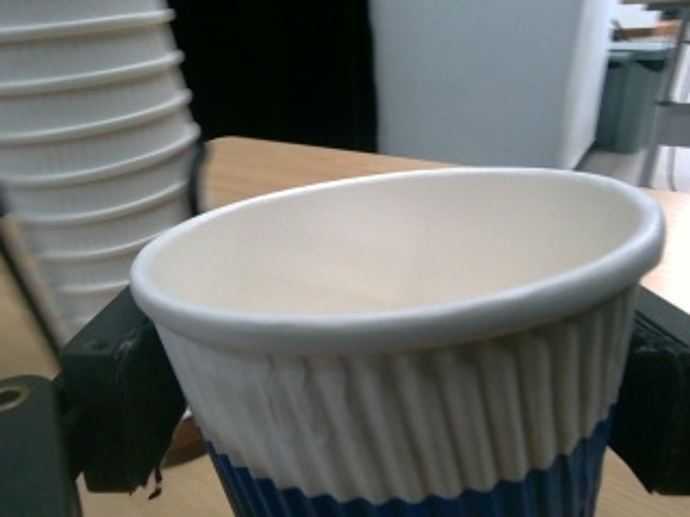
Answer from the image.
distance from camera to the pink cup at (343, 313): not in view
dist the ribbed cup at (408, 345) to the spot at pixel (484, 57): 1801 millimetres
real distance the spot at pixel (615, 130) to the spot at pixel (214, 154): 2111 millimetres
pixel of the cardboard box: no cardboard box visible
